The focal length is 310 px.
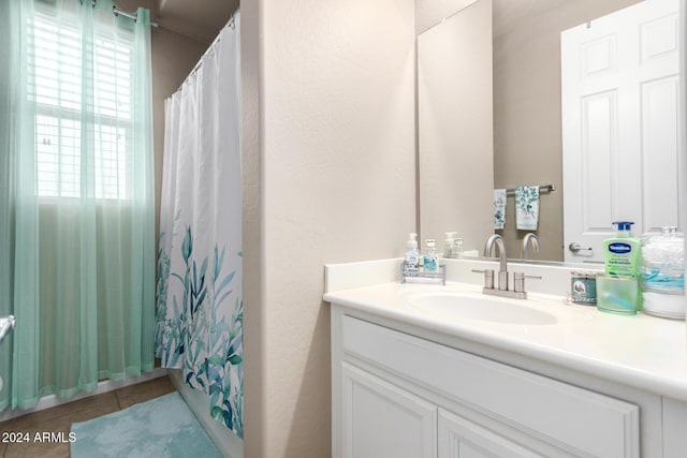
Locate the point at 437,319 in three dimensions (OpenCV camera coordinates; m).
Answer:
(0.22, 0.21, 0.74)

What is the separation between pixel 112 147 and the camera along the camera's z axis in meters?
1.90

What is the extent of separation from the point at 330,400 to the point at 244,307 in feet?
1.44

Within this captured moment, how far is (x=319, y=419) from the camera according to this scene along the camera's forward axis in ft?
3.49

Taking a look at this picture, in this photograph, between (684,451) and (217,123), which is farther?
(217,123)

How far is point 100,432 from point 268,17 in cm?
199

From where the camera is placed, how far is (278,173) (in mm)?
982

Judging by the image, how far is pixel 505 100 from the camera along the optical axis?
3.81 feet

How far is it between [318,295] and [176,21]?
7.25ft

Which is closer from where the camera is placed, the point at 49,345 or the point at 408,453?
the point at 408,453

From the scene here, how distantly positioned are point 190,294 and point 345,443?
44.0 inches

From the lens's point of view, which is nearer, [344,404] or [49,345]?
[344,404]

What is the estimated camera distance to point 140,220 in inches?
78.4

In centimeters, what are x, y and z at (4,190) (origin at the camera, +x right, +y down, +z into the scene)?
(-169, -19, 157)

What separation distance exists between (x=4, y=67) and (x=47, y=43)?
0.24 meters

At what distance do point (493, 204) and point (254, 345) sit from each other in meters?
0.98

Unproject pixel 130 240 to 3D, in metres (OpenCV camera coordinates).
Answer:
(-1.35, 0.07, 1.99)

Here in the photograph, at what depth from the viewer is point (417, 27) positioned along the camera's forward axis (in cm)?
143

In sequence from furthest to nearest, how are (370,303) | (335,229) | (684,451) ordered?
(335,229) > (370,303) > (684,451)

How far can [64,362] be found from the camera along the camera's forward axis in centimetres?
176

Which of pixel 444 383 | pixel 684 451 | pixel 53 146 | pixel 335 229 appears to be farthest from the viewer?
pixel 53 146

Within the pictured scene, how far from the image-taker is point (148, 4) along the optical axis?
6.88ft

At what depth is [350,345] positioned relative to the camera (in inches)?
38.4
